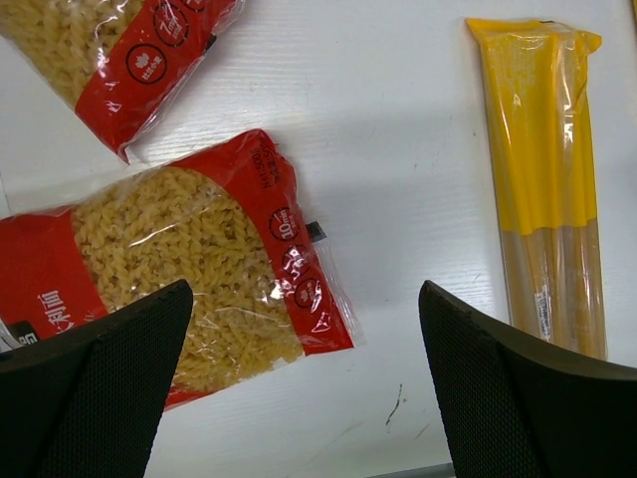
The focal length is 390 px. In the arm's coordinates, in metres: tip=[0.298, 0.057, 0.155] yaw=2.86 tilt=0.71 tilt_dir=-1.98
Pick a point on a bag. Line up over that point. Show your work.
Bag: pixel (211, 219)
Where the gripper would land: (291, 238)
Offset right in the image: about -0.051 m
Offset up in the image: about 0.013 m
Image right, in the arm's axes = (cos(yaw), sin(yaw)) = (cos(2.86), sin(2.86)) = (-0.961, 0.278)
Image up, in the arm's axes = (-sin(yaw), cos(yaw)) = (-0.278, -0.961)
Move = offset right * image right + offset up * image up = -0.051 * (-0.961, 0.278) + 0.013 * (-0.278, -0.961) = (0.045, -0.027) m
New position = tip + move = (0.298, 0.057) + (0.045, -0.027) = (0.343, 0.030) m
Length of the move = sqrt(0.045^2 + (-0.027)^2) = 0.052 m
Lined up to begin with (within 0.02 m)? 0.052 >= 0.02, so no
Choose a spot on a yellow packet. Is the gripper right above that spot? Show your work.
Yellow packet: pixel (533, 59)
Where the gripper would land: (291, 238)
Offset right in the image: about 0.161 m
Offset up in the image: about 0.119 m
Image right, in the arm's axes = (cos(yaw), sin(yaw)) = (cos(2.86), sin(2.86)) = (-0.961, 0.278)
Image up, in the arm's axes = (-sin(yaw), cos(yaw)) = (-0.278, -0.961)
Move = offset right * image right + offset up * image up = 0.161 * (-0.961, 0.278) + 0.119 * (-0.278, -0.961) = (-0.188, -0.070) m
New position = tip + move = (0.298, 0.057) + (-0.188, -0.070) = (0.110, -0.013) m
Length of the move = sqrt((-0.188)^2 + (-0.070)^2) = 0.201 m
Lined up (within 0.02 m)? 0.201 >= 0.02, so no
